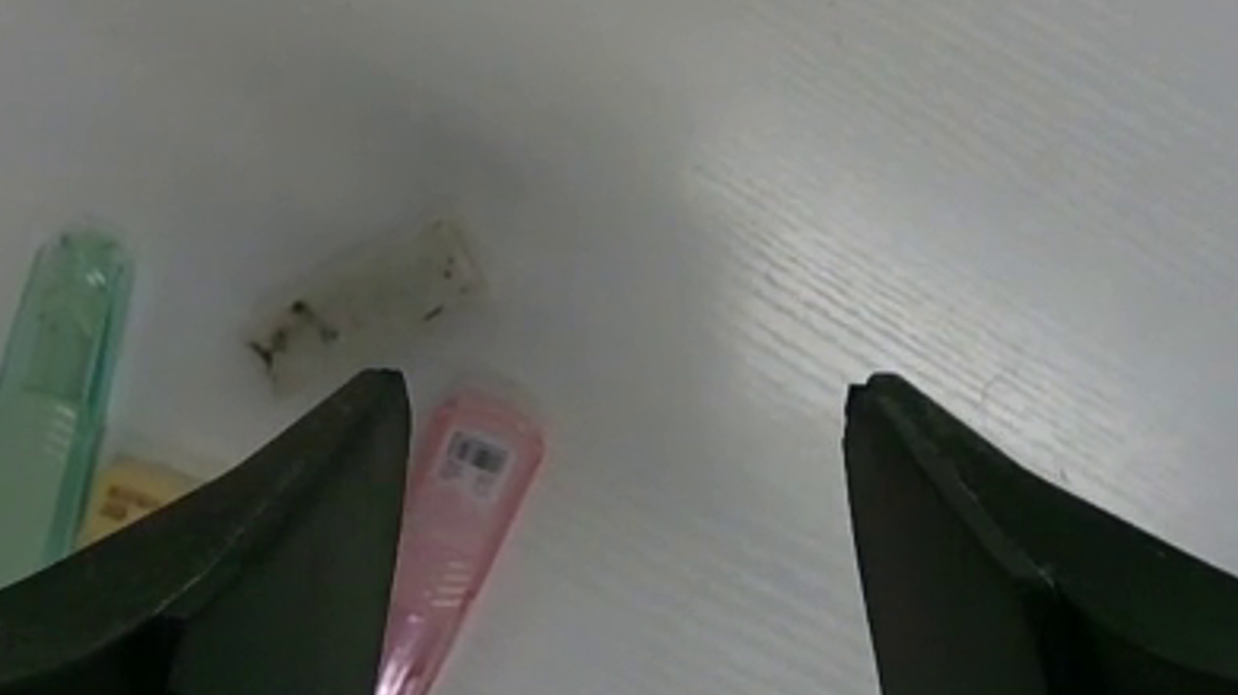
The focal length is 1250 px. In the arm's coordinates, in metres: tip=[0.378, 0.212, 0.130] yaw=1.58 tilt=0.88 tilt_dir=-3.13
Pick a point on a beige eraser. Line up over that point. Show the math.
Beige eraser: pixel (128, 490)
Spot straight below the gripper: (633, 323)
Offset right in the image: about -0.116 m
Offset up in the image: about -0.037 m
Image right, in the arm's axes = (cos(yaw), sin(yaw)) = (cos(1.58), sin(1.58)) = (-0.009, 1.000)
Image up, in the arm's axes = (-sin(yaw), cos(yaw)) = (-1.000, -0.009)
Move = offset right * image right + offset up * image up = -0.116 * (-0.009, 1.000) + (-0.037) * (-1.000, -0.009) = (0.038, -0.116) m
New position = tip + move = (0.378, 0.212) + (0.038, -0.116) = (0.416, 0.096) m
Length of the move = sqrt(0.038^2 + (-0.116)^2) = 0.122 m
Lined up before the move (within 0.02 m)? 0.122 >= 0.02, so no
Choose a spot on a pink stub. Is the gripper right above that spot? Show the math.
Pink stub: pixel (480, 449)
Spot straight below the gripper: (633, 323)
Offset right in the image: about -0.035 m
Offset up in the image: about -0.028 m
Image right, in the arm's axes = (cos(yaw), sin(yaw)) = (cos(1.58), sin(1.58)) = (-0.009, 1.000)
Image up, in the arm's axes = (-sin(yaw), cos(yaw)) = (-1.000, -0.009)
Move = offset right * image right + offset up * image up = -0.035 * (-0.009, 1.000) + (-0.028) * (-1.000, -0.009) = (0.028, -0.035) m
New position = tip + move = (0.378, 0.212) + (0.028, -0.035) = (0.406, 0.177) m
Length of the move = sqrt(0.028^2 + (-0.035)^2) = 0.045 m
Lined up (within 0.02 m)? 0.045 >= 0.02, so no
